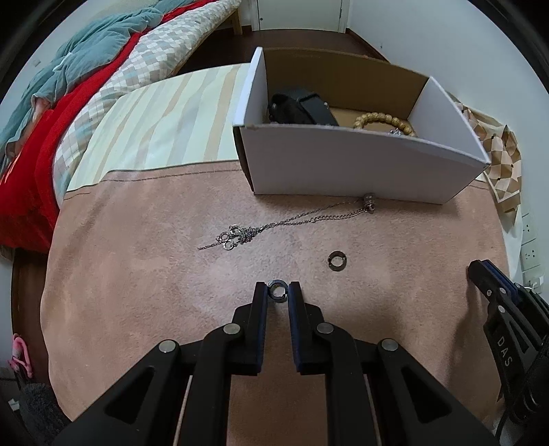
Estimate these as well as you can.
Does the white cardboard box at pixel column 360, row 165 sit beyond the 20 centimeters mark from the camera? Answer yes or no.
No.
From the camera's point of view, which is nearer: the striped cloth at pixel column 165, row 124 or the pink cloth at pixel column 137, row 292?
pink cloth
Checking: how far is the bead pendant at pixel column 369, row 202 from my camera right now (cm)?
15.2
Answer this for the image: point column 416, row 165 closer to the camera than point column 119, row 287? Answer yes or no.
Yes.
what is the distance from camera to point column 215, row 68 minus the distance to point column 266, row 292
Use cm.
13.1
